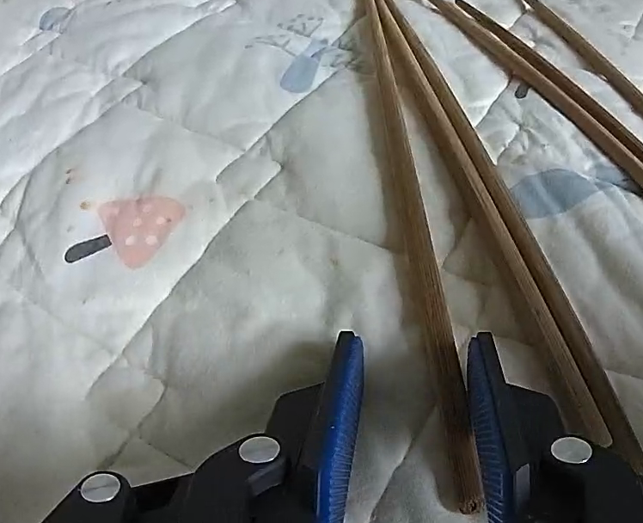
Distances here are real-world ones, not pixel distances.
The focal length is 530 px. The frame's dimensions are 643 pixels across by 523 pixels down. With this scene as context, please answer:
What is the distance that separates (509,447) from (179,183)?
12.5 centimetres

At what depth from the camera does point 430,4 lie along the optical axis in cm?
24.6

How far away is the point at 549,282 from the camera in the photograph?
0.460 ft

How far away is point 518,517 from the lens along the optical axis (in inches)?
2.64

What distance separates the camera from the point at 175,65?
0.202 m

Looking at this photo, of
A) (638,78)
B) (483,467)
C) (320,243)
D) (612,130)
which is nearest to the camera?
(483,467)

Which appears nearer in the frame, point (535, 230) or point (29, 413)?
point (29, 413)

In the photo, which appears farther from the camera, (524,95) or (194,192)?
(524,95)

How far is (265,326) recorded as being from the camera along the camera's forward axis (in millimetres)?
134

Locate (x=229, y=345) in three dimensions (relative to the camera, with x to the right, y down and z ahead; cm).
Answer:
(-2.3, 2.1, 13.0)

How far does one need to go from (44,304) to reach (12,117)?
9.5 cm

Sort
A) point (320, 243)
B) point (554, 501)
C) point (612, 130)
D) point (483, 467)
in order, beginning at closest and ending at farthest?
point (554, 501), point (483, 467), point (320, 243), point (612, 130)

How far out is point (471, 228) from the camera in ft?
0.513

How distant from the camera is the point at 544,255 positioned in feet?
0.480

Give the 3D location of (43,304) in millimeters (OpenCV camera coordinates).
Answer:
(-78, 13, 134)

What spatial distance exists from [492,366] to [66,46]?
0.735 ft

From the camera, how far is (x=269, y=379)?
125 millimetres

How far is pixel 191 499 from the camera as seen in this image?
7.2 centimetres

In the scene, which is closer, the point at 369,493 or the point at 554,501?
the point at 554,501

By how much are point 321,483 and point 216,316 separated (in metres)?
0.067

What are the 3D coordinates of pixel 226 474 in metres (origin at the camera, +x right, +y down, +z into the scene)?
(-0.016, 0.033, 0.077)

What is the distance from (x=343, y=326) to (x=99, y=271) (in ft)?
0.230

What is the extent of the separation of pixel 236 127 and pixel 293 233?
0.168 feet
